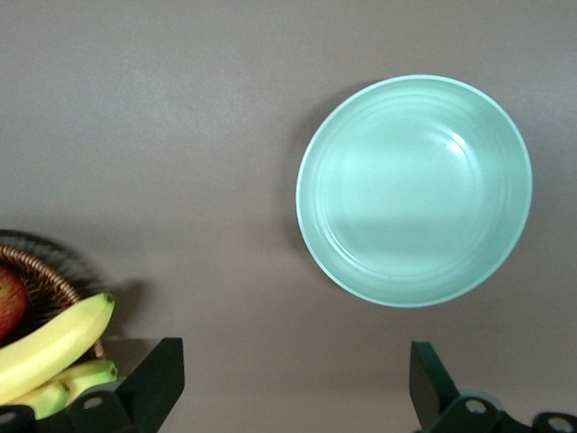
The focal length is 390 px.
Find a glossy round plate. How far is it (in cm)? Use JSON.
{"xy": [414, 187], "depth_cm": 34.5}
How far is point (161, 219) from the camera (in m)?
0.35
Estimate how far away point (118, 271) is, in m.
0.36
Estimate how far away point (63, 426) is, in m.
0.10
